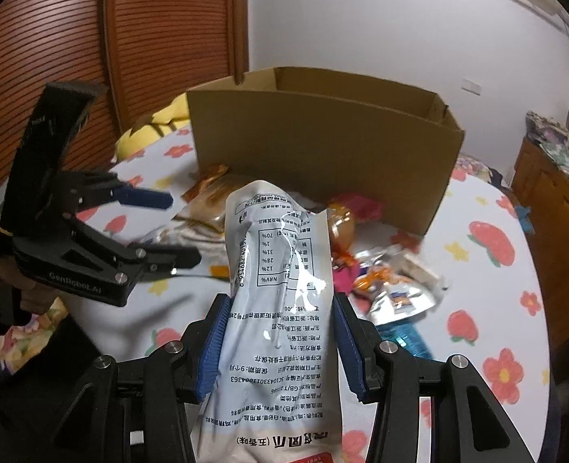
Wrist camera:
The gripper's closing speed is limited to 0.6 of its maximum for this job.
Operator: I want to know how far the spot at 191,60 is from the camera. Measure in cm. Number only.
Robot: 88.1
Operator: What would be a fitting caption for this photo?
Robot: A robot gripper holds up a shiny packet above a flower-patterned table.
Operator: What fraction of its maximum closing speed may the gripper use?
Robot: The gripper may use up to 0.6 of its maximum closing speed.
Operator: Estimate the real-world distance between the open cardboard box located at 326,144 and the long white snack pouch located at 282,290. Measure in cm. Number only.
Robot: 16.5
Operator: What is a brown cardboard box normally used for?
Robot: Storing or carrying things
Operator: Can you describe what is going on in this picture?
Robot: A gripper with dark fingers is holding a long silvery-white packet over a floral surface where assorted wrappers lie in front of a brown box.
